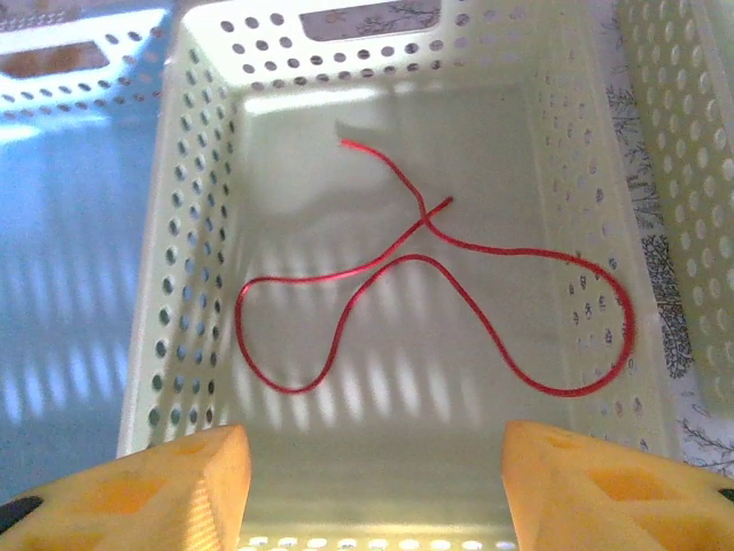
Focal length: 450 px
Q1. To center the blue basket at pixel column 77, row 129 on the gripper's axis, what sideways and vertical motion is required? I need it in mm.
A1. Move 222mm left and 30mm up.

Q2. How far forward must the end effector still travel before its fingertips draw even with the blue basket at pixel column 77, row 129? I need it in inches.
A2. 11.2in from the fingertips.

